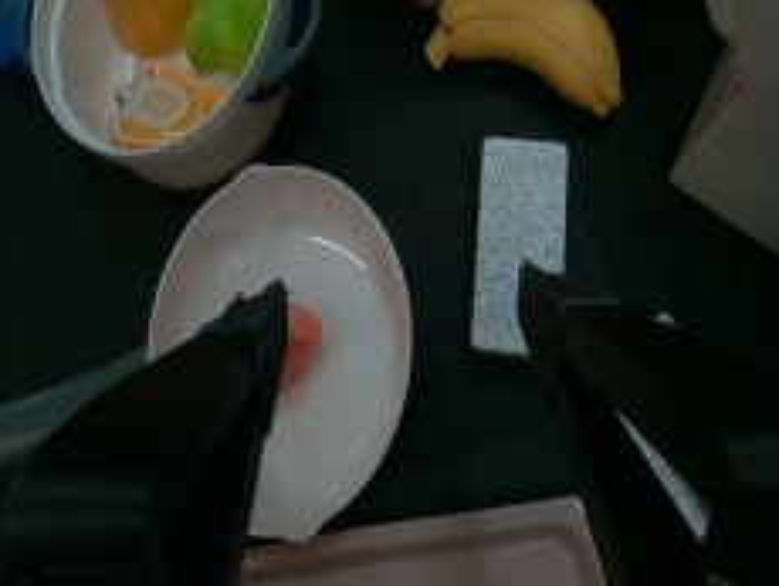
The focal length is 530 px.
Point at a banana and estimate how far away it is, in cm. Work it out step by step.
Position in the image: (533, 18)
Edge pixels: (440, 5), (613, 53)
Size in pixels = sqrt((613 - 440)^2 + (53 - 5)^2) = 180 px
Actual size: about 8.6 cm
Distance from the camera = focal length * actual size / size in pixels = 530 * 8.6 / 180 = 25.3 cm
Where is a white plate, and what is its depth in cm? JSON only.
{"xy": [306, 228], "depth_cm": 26.3}
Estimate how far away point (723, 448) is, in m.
0.072
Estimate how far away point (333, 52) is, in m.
0.300
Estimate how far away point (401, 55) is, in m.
0.293
